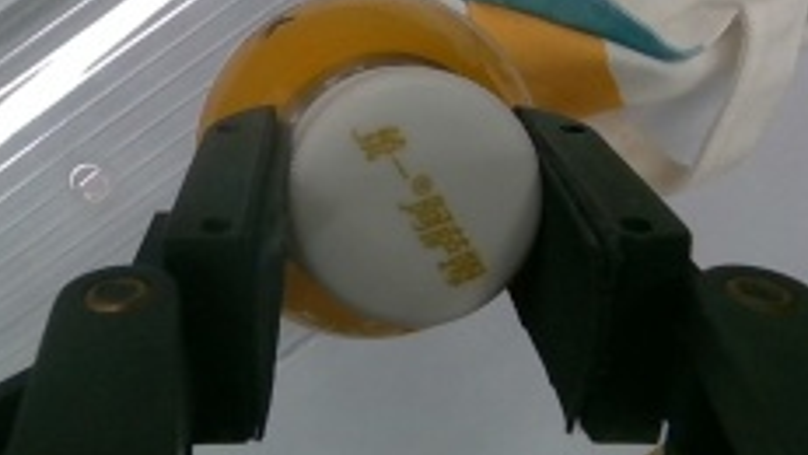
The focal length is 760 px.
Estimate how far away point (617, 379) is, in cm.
7.8
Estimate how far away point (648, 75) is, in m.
0.225
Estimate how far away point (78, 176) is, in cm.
29.3
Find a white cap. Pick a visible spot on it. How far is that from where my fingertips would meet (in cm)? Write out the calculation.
Where the fingertips would meet: at (391, 166), depth ≈ 11.2 cm
White cap: at (410, 148), depth ≈ 9.1 cm
Ahead = object depth − fingertip depth = 9.1 − 11.2 = -2.1 cm
Right of the fingertips ≈ 0.0 cm
Down from the fingertips ≈ -0.3 cm
Distance = √(ahead² + right² + down²) = √((-2.1)² + 0.0² + (-0.3)²) = 2.1 cm
